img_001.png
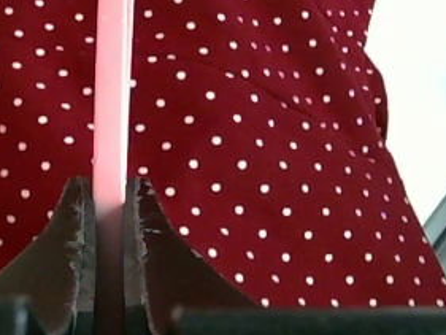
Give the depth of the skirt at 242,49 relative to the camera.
Depth: 289 mm.
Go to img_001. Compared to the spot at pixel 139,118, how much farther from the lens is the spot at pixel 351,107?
Around 62 mm, I think.
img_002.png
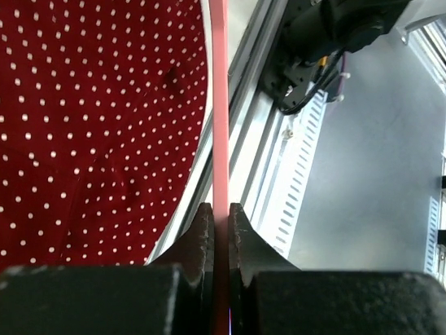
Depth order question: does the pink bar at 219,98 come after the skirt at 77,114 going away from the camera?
No.
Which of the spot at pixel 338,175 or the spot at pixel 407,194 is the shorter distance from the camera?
The spot at pixel 338,175 sits closer.
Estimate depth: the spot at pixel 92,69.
Roughly 250 mm.
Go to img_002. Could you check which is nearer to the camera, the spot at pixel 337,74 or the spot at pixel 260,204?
The spot at pixel 260,204, by the look of it.
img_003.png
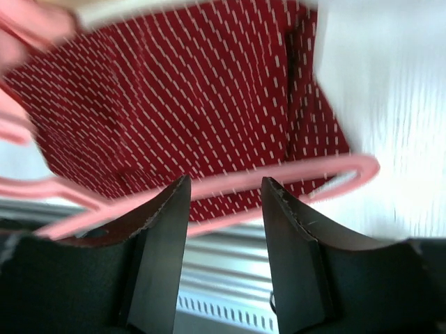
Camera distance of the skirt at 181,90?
Roughly 302 mm.
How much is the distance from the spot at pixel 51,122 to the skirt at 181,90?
I get 203 mm.
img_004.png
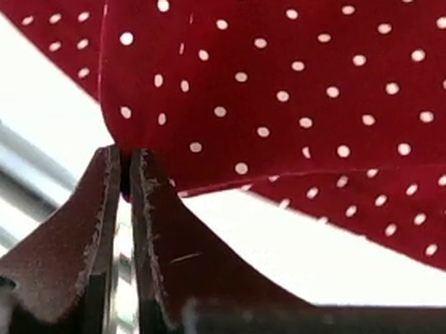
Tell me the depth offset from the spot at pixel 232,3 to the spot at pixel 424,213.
Roughly 39 mm farther from the camera.
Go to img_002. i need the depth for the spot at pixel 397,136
That's 576 mm.
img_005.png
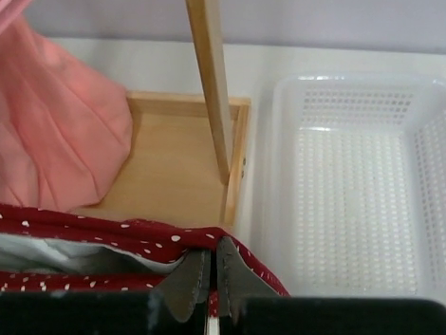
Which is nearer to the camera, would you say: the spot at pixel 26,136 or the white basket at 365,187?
The closer one is the spot at pixel 26,136.
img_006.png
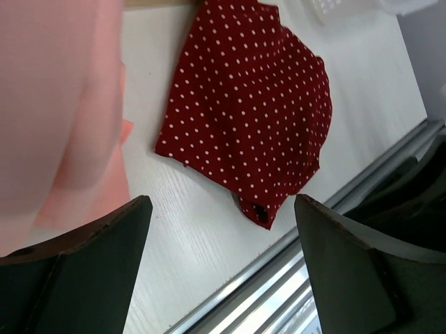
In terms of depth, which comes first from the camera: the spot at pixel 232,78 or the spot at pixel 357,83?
That's the spot at pixel 232,78.
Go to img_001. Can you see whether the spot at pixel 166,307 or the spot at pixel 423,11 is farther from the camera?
Farther: the spot at pixel 423,11
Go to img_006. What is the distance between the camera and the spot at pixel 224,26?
The spot at pixel 224,26 sits about 287 mm away.
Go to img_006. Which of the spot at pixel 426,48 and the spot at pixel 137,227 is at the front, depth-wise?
The spot at pixel 137,227 is closer to the camera.
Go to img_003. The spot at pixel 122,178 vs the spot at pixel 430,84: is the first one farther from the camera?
Yes.
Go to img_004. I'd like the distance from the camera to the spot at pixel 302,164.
That's 241 mm.
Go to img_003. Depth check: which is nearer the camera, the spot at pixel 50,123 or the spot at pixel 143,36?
The spot at pixel 143,36 sits closer.
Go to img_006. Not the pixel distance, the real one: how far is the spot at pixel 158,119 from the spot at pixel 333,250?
Straight line: 222 mm.
